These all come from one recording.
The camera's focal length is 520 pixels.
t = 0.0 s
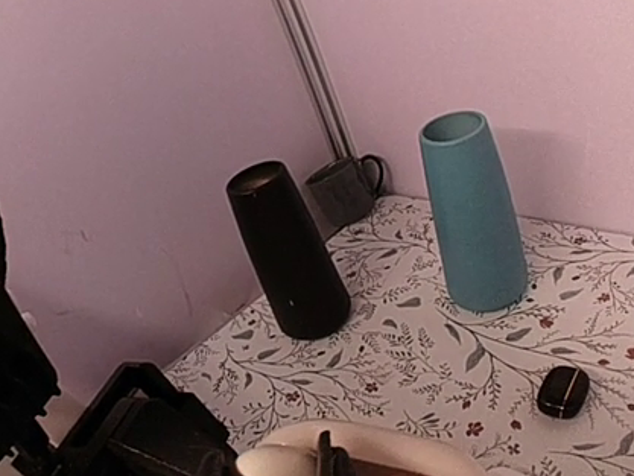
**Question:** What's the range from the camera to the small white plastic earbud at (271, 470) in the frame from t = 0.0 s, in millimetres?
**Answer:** Approx. 82 mm.

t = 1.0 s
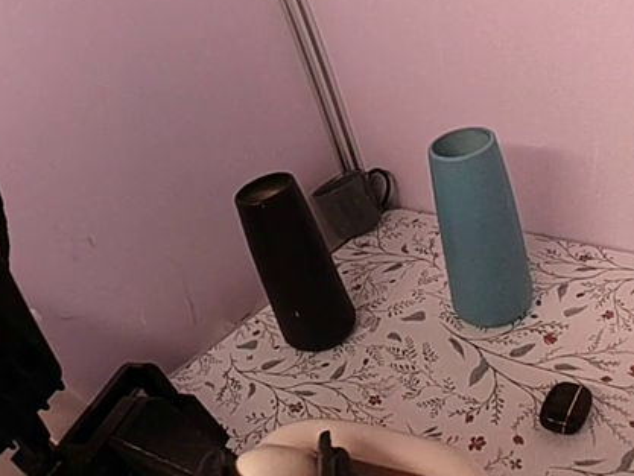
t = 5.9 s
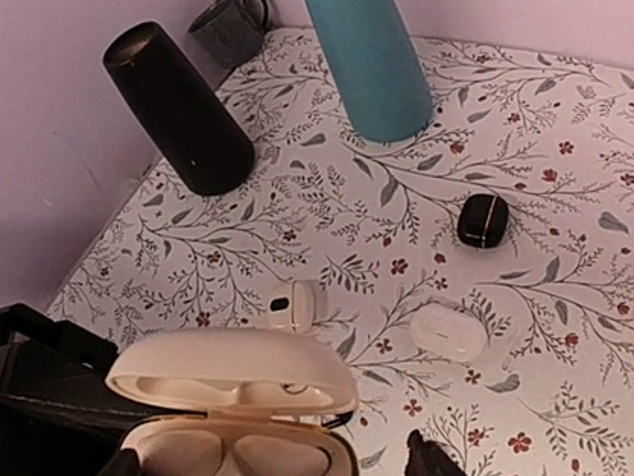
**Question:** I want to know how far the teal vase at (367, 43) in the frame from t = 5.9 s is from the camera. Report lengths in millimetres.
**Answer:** Approx. 460 mm.

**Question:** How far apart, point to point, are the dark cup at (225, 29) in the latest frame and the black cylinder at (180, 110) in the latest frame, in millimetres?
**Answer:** Approx. 277 mm.

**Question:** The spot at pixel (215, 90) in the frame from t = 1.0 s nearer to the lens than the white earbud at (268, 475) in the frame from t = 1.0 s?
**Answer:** Nope.

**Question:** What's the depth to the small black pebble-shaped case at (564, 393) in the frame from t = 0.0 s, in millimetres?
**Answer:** Approx. 417 mm.

